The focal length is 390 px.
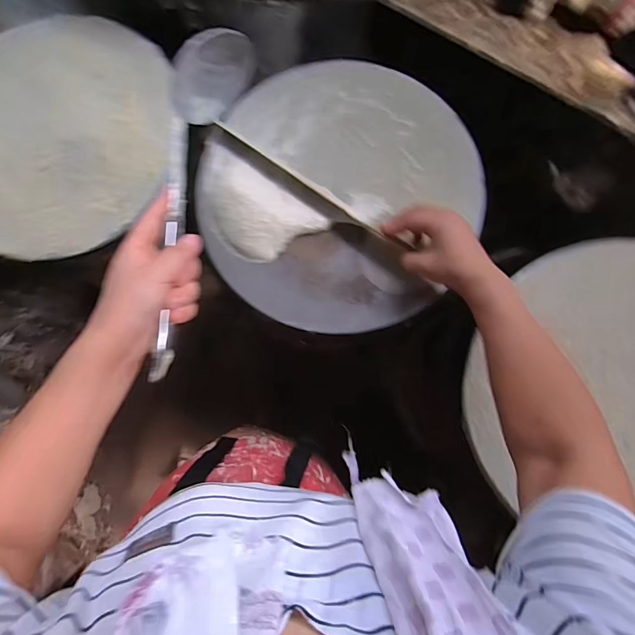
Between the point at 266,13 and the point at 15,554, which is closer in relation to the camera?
the point at 15,554

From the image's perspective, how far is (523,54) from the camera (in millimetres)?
530

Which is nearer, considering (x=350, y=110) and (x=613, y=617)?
(x=613, y=617)

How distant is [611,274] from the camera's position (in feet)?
1.600

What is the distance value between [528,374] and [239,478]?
0.348 metres

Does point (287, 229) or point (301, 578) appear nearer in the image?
point (301, 578)

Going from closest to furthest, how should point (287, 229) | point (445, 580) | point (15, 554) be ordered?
point (445, 580) < point (15, 554) < point (287, 229)

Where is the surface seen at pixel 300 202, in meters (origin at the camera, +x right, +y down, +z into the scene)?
(-0.022, -0.148, 0.513)

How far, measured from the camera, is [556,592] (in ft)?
0.745

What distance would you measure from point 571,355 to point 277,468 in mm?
387

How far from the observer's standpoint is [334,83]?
52.1 cm

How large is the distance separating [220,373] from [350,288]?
97.5 cm

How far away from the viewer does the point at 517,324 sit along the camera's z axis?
0.378 meters

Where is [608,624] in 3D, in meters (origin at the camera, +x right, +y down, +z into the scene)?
(0.149, 0.158, 0.204)

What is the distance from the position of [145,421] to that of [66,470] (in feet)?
3.731

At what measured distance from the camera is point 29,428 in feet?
0.904

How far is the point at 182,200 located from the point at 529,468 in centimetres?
38.8

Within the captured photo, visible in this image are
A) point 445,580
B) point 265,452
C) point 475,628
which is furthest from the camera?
point 265,452

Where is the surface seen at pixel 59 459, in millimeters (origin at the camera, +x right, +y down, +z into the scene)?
(-194, 107, 283)

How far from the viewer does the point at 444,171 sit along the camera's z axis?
52.7cm

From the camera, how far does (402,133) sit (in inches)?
20.82

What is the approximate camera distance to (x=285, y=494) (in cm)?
31.1

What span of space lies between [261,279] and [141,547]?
13.64 inches
